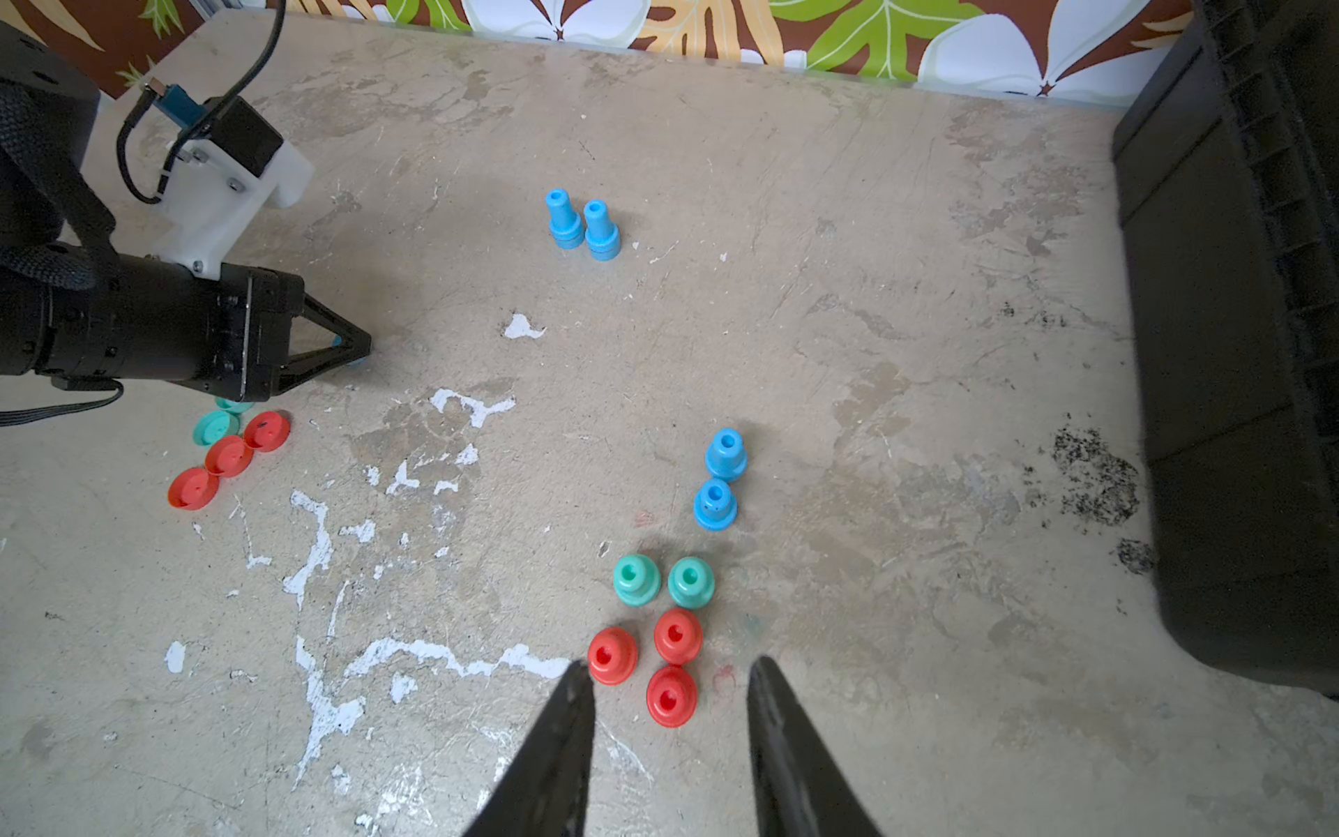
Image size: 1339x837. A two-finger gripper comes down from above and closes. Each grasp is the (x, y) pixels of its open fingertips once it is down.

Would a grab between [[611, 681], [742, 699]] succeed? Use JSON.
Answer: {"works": false, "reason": "blocked"}

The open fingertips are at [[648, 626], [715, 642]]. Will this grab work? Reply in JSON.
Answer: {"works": true}

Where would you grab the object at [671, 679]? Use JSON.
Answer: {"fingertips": [[643, 665], [712, 677]]}

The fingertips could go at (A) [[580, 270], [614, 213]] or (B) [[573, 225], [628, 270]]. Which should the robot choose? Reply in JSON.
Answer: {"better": "A", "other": "blocked"}

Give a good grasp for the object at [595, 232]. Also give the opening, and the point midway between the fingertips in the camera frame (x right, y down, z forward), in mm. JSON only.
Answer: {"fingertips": [[576, 250], [632, 236]], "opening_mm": 45, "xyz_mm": [-49, -127, 370]}

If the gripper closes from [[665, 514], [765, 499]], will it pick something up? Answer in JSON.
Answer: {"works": true}

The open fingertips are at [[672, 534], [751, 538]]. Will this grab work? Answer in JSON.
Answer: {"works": false, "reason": "slips"}

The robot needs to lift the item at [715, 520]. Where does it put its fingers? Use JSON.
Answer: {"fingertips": [[676, 506], [753, 518]]}

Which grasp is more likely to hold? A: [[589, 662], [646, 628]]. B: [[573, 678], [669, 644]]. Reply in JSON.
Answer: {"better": "A", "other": "blocked"}

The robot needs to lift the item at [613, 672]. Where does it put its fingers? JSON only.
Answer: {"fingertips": [[591, 670], [645, 636]]}

